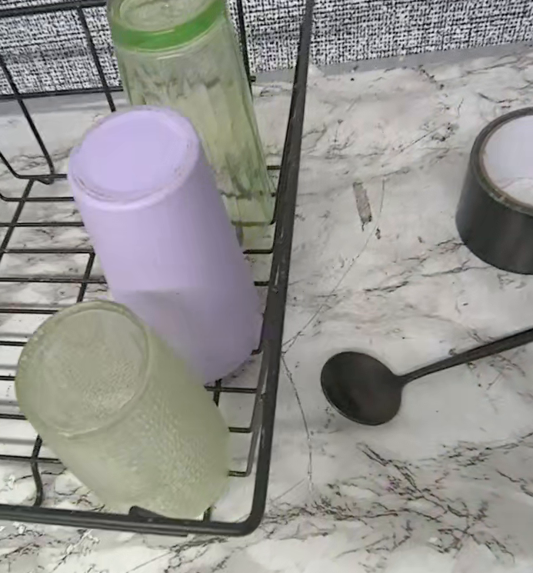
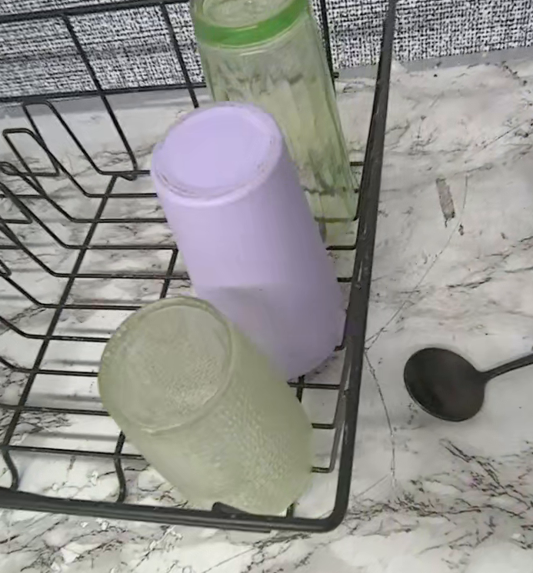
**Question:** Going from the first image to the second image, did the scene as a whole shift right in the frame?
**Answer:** Yes

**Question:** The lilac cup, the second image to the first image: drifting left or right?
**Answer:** Left

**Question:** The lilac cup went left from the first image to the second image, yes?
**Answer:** No

